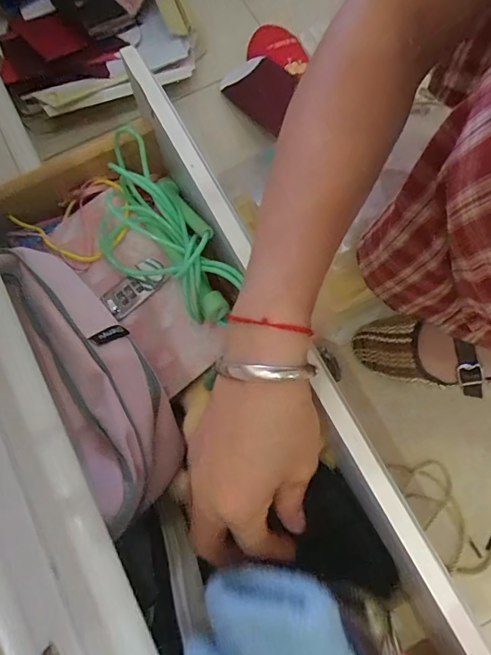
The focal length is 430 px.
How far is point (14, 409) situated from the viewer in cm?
24.4

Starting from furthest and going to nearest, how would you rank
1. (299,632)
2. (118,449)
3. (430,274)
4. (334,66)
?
1. (430,274)
2. (118,449)
3. (334,66)
4. (299,632)

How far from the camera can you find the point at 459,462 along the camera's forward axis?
51.4 centimetres

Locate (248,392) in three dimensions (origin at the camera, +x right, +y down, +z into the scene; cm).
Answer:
(0.1, 3.4, 21.9)

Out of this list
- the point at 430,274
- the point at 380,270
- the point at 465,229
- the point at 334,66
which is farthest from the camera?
the point at 380,270

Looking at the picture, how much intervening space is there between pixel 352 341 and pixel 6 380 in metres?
0.401

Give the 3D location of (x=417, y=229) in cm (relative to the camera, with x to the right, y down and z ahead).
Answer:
(12.8, -7.3, 31.8)

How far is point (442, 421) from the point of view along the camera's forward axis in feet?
1.730

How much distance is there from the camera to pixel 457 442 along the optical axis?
0.520 m

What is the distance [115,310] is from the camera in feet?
1.143

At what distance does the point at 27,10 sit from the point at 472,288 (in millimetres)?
711

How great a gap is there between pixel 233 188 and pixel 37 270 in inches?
12.48

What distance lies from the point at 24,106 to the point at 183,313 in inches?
18.11

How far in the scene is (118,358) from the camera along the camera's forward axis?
30.6 centimetres

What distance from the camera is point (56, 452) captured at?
0.780ft

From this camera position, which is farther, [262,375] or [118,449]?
[118,449]

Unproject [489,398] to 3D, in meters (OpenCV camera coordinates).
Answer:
(0.305, 0.089, 0.532)

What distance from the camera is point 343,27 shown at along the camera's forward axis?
0.258 metres

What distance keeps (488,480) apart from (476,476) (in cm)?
1.4

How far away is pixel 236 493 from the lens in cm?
22.1

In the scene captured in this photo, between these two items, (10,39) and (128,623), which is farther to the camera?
(10,39)

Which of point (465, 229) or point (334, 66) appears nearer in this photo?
point (465, 229)
